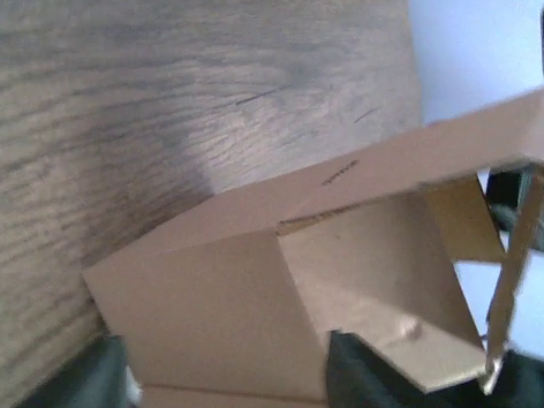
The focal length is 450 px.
Operator: fingers to the small brown cardboard box @ (225, 302) how far
In m, please. Number only.
Robot: 0.053
